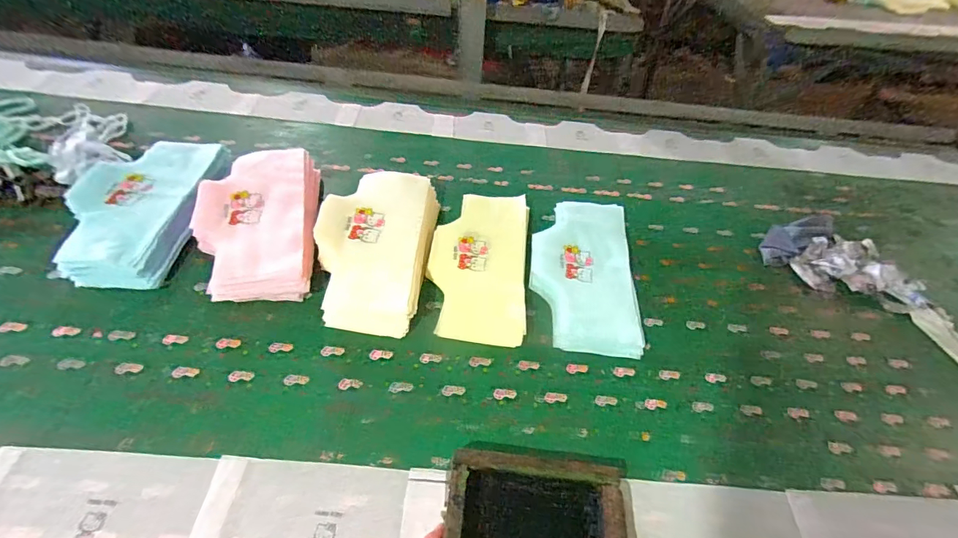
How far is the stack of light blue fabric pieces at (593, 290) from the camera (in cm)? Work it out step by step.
Edge pixels: (571, 201), (595, 354)
Real span ≈ 28.5 cm
Apparent span = √((595 − 571)² + (354 − 201)²) = 155 px
Focal length ≈ 430 px
Distance from the camera = focal length × real span / apparent span = 430 × 28.5 / 155 = 79.1 cm
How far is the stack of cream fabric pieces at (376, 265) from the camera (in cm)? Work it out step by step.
Edge pixels: (378, 171), (378, 336)
Real span ≈ 28.9 cm
Apparent span = 336 − 171 = 165 px
Distance from the camera = focal length × real span / apparent span = 430 × 28.9 / 165 = 75.3 cm
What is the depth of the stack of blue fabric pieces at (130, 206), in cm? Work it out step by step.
Edge pixels: (58, 273), (228, 150)
Real span ≈ 37.4 cm
Apparent span = √((228 − 58)² + (273 − 150)²) = 210 px
Distance from the camera = focal length × real span / apparent span = 430 × 37.4 / 210 = 76.6 cm
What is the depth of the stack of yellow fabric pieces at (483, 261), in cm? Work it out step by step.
Edge pixels: (477, 195), (475, 343)
Real span ≈ 26.9 cm
Apparent span = √((477 − 475)² + (343 − 195)²) = 148 px
Distance from the camera = focal length × real span / apparent span = 430 × 26.9 / 148 = 78.2 cm
